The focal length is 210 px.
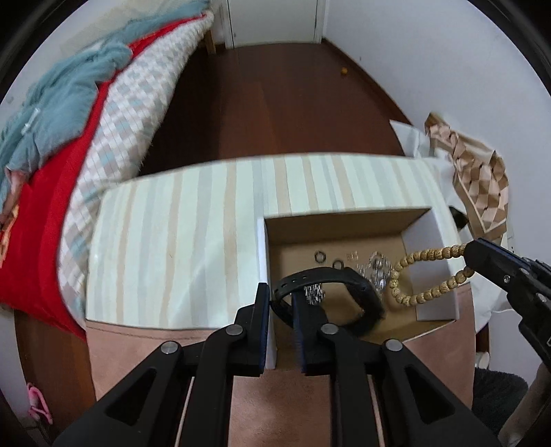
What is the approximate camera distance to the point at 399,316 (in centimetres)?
20.5

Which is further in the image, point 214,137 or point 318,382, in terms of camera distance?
point 214,137

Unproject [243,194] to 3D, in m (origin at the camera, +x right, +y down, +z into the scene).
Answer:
(-0.042, -0.050, 0.260)

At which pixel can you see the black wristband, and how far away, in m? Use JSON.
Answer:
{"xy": [358, 292], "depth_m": 0.116}

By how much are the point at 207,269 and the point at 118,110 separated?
1.464 ft

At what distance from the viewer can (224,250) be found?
0.233 m

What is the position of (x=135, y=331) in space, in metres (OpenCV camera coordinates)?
(-0.173, 0.120, 0.195)

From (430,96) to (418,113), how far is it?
0.456 feet

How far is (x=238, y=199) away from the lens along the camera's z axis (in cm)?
25.6

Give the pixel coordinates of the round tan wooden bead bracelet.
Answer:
[427, 271]

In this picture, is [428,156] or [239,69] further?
[239,69]

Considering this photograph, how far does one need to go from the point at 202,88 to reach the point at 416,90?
1.287 m

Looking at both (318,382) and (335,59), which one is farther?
(335,59)

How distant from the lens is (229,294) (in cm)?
21.7

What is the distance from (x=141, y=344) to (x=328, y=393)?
22.2cm

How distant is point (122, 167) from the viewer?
0.987 ft

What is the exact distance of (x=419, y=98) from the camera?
722 millimetres

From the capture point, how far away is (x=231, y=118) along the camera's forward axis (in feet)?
3.143

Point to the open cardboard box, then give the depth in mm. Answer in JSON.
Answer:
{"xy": [344, 223], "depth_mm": 196}

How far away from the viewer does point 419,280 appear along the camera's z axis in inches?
7.95
